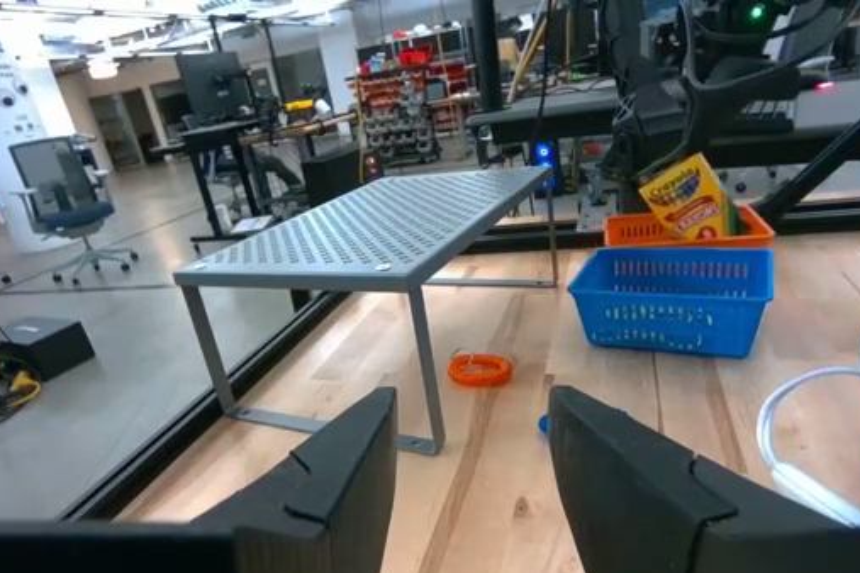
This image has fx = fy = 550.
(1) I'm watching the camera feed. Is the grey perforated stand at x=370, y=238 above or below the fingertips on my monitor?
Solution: Above.
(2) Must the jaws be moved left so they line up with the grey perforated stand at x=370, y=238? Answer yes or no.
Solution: Yes.
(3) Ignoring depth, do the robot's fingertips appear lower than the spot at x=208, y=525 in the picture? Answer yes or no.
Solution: No.
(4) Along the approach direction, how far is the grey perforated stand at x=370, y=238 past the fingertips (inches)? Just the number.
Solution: 12.7
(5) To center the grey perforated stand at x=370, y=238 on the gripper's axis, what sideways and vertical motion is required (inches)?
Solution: 2.1 to the left, then 1.5 down
